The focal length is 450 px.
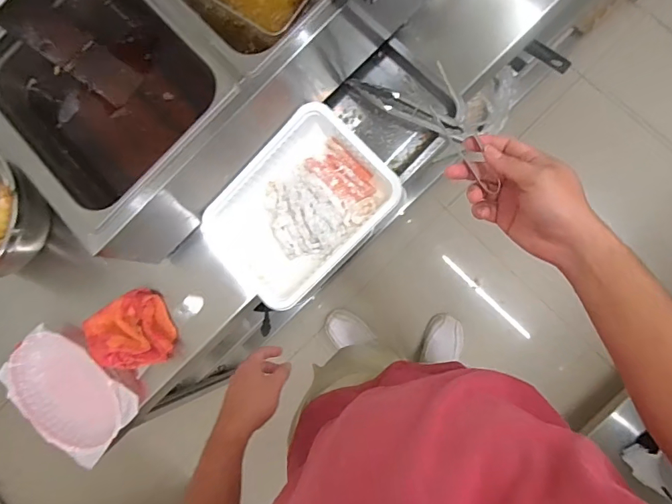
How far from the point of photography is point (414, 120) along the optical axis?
67.3cm

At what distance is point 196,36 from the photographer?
1.856 feet

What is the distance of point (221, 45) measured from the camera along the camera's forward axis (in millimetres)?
560

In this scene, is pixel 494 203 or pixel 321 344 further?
pixel 321 344

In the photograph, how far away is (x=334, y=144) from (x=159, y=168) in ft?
0.83

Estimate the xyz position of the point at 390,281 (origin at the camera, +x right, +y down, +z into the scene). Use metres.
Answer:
(0.194, 0.104, 1.600)

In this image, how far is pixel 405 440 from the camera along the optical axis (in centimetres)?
32.2

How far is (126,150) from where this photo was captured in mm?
770

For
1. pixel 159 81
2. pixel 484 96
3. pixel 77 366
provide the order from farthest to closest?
1. pixel 484 96
2. pixel 77 366
3. pixel 159 81

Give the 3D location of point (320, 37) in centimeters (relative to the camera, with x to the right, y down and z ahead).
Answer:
(-2.4, -34.7, 72.8)

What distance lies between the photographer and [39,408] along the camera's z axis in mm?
717

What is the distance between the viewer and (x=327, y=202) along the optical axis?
0.67m

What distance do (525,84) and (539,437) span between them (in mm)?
1171

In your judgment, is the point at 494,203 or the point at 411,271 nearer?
the point at 494,203

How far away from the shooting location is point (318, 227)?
67.4cm

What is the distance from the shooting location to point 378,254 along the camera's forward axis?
61.74 inches

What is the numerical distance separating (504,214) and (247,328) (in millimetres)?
828

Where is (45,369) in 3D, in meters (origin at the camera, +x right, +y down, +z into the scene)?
(-0.476, 0.193, 0.737)

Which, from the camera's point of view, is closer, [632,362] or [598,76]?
[632,362]

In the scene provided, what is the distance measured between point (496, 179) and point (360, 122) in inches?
12.69

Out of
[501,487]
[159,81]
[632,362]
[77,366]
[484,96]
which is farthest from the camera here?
[484,96]

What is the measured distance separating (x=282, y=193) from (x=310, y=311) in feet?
2.84

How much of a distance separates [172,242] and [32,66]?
0.35 meters
